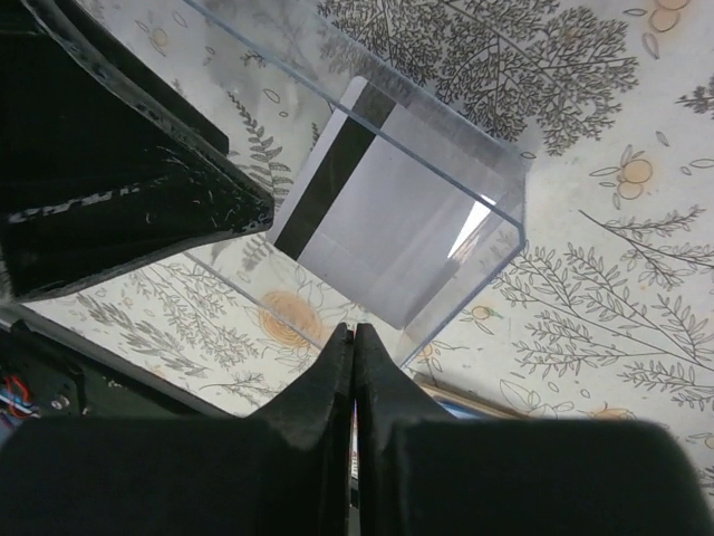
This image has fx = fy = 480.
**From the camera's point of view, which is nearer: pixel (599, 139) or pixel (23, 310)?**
Pixel (599, 139).

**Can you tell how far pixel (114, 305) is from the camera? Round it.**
0.33m.

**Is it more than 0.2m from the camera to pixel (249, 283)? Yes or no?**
Yes.

